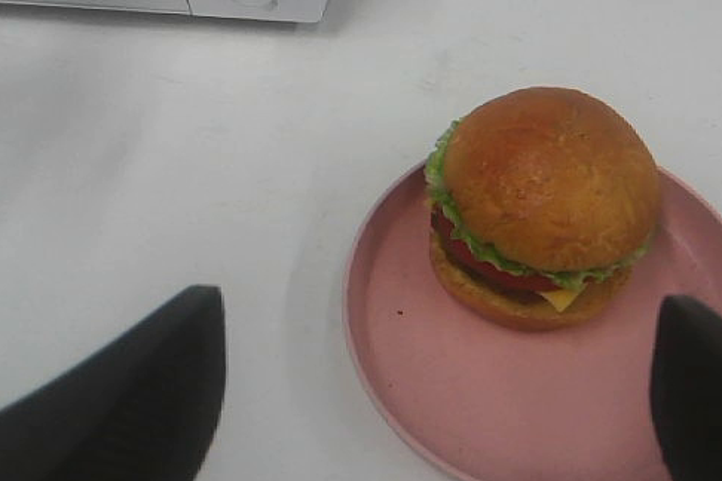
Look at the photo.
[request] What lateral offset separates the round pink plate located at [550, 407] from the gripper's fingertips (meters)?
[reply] 0.05 meters right
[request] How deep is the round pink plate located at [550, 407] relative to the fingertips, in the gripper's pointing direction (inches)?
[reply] around 7 inches
